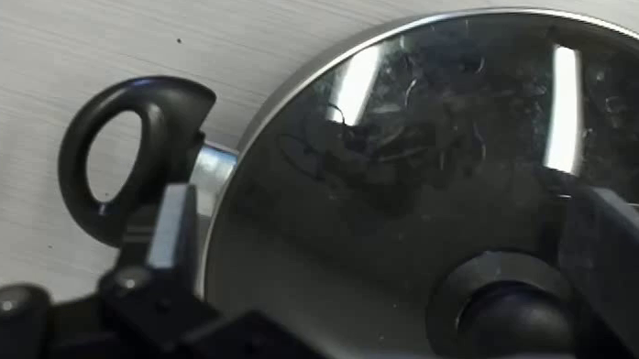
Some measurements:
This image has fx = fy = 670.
From this vantage point, how far off is the spot at pixel x=41, y=85 (cm)? Round it.

38

Is it the spot at pixel x=81, y=319 or the spot at pixel x=364, y=276 that's farther from the camera?

spot at pixel x=364, y=276

depth from camera for the spot at pixel x=291, y=168
Measure in cm. Round it.

29

how about the spot at pixel x=118, y=286, is it farther than 8 cm from the camera

yes

Tell me the distance from the viewpoint to the spot at pixel x=274, y=291. Measure in cm. Round it.

31

what depth is the spot at pixel x=211, y=271 at
Measure in cm. Round it.

30

How much is the distance from the spot at pixel x=41, y=85 to the spot at pixel x=211, y=271 (cm)? Round it.

16

What's the length of the vector from the spot at pixel x=291, y=168 to the spot at pixel x=364, y=276 (cm)? Round it.

6

